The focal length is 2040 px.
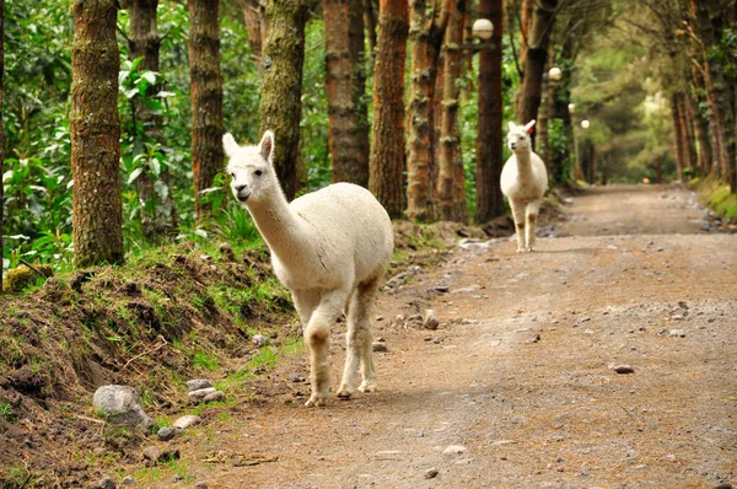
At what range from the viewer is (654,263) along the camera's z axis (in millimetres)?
28795

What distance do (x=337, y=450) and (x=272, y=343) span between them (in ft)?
24.2

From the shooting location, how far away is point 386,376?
1696 centimetres

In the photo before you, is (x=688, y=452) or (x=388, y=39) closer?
(x=688, y=452)

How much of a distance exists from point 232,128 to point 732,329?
80.6ft

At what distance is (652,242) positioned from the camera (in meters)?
34.0

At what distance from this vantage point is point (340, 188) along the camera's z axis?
55.0 feet

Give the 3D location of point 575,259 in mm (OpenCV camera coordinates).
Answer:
(3103, 230, 30657)

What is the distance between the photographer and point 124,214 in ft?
88.9

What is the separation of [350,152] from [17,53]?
706cm

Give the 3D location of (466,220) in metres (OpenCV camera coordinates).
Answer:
(2.22, -0.54, 46.48)

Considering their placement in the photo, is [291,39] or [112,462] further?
[291,39]

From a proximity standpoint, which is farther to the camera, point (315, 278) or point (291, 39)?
point (291, 39)

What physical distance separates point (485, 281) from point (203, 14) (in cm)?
524

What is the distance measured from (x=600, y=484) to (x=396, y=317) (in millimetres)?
12382

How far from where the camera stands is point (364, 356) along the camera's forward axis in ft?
51.6

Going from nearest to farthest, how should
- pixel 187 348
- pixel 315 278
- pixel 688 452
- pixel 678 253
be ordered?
pixel 688 452, pixel 315 278, pixel 187 348, pixel 678 253

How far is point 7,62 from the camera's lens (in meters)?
28.1

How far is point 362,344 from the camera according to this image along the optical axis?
15.7m

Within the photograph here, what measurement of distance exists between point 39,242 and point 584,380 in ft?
26.4

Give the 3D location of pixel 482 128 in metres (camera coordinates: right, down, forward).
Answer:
(2.65, -2.70, 47.63)

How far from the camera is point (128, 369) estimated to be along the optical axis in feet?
51.0

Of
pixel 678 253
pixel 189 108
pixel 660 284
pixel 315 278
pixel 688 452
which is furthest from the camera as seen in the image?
pixel 189 108
